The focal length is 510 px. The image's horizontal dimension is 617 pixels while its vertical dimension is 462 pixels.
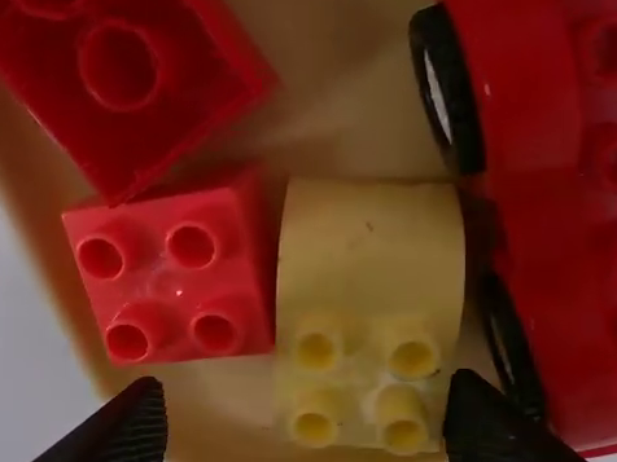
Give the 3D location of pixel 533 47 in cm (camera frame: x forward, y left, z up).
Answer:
(6.3, -2.8, 2.3)

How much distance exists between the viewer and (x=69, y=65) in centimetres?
8.2

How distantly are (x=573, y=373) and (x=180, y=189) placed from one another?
2.83 inches

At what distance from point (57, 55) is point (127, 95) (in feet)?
0.043

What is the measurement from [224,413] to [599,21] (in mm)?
111

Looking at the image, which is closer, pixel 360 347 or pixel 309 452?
pixel 360 347

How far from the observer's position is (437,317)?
0.090m

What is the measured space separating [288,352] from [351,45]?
0.059m

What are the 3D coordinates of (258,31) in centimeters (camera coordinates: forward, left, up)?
(9.5, 0.9, 3.8)

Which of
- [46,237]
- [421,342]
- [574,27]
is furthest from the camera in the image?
[46,237]

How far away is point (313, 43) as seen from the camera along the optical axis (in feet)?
0.311

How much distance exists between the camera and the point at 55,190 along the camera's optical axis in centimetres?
10.9

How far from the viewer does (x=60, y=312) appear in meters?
0.116

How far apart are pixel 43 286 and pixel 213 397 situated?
4.8 cm

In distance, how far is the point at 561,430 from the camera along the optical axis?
82 millimetres

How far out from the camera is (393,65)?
0.095m

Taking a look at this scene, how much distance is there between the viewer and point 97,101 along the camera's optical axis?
82 mm

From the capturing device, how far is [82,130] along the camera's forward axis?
0.279 ft

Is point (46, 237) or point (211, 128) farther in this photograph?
point (46, 237)

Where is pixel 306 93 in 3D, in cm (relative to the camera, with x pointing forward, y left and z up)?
(9.8, 0.0, 2.7)

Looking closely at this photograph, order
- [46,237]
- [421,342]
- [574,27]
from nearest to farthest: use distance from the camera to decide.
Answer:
1. [574,27]
2. [421,342]
3. [46,237]

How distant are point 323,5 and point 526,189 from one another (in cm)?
5.0
